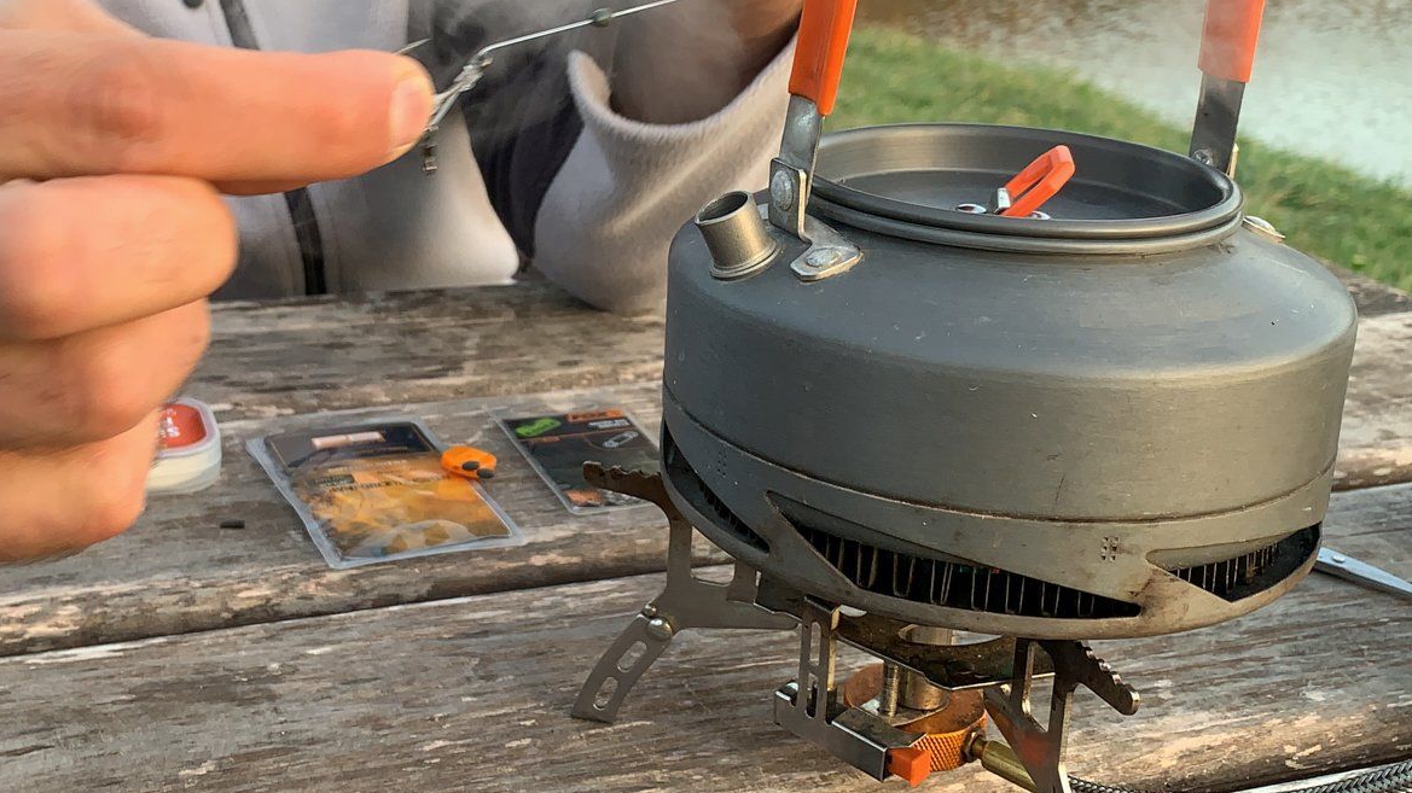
(1) What's the camera's distance to the camping kettle near column 1010, row 336? (Unit: cm) Tell me briefly.
Solution: 38.5 cm.
(2) Please tell me the depth of the kettle lid near column 989, row 157 as seen from the camera. (Unit: cm) Tell me briefly.
Solution: Roughly 49.2 cm from the viewpoint.
(3) Could you figure out which of point column 164, row 167 and point column 82, row 700 is farther away? Tell me briefly.
Solution: Point column 82, row 700 is deeper.
(4) Roughly how far is the kettle lid near column 989, row 157 from the camping kettle near column 1010, row 336 in the actual scene? (Unit: cm) Tell me briefly.
Solution: About 11.6 cm, straight-line.
(5) What's the depth to point column 308, row 672? (Unit: cm) Tell me briefly.
Solution: About 50.8 cm.
